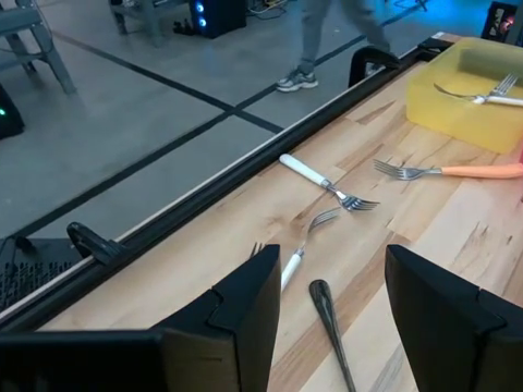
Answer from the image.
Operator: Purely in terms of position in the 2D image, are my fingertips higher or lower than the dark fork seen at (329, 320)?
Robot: Higher.
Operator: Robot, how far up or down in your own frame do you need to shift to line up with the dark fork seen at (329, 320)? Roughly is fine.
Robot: Down 16 cm.
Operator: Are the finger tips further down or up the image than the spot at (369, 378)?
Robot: Up.
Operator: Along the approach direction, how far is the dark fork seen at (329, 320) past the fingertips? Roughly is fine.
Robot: 17 cm.
